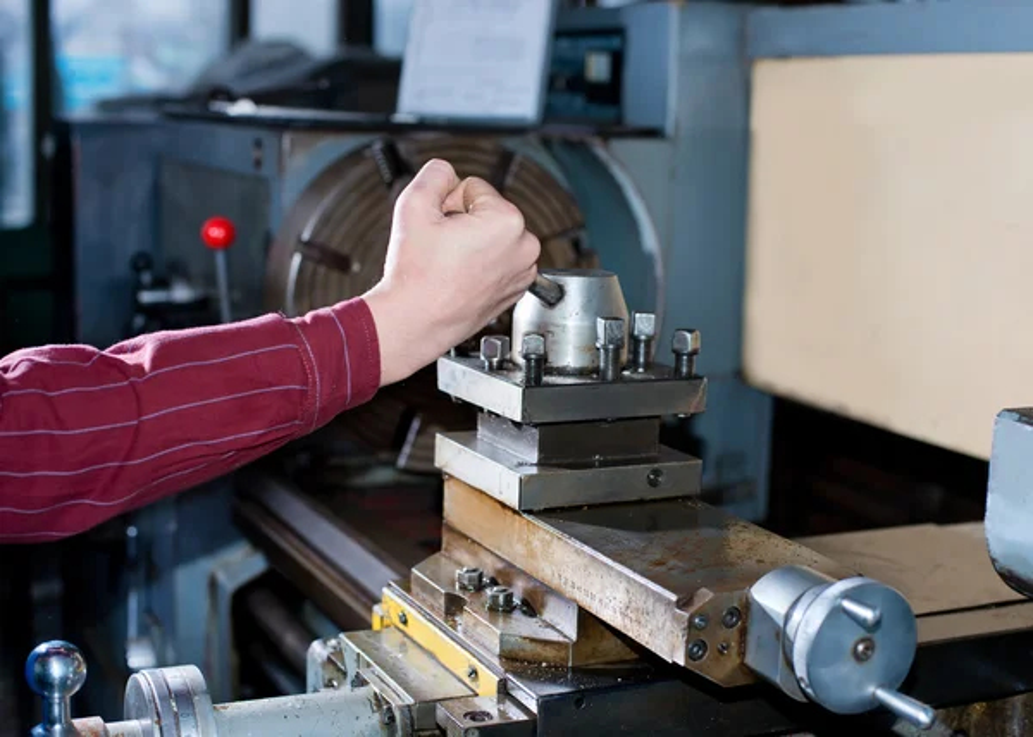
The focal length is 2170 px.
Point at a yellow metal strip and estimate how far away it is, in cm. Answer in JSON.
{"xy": [434, 643], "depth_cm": 148.5}
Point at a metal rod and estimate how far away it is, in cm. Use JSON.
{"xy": [222, 284], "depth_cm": 214.8}
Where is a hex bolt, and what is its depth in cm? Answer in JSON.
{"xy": [610, 346], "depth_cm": 143.9}
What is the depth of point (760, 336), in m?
2.30
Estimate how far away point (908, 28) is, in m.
1.98
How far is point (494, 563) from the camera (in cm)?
150.5
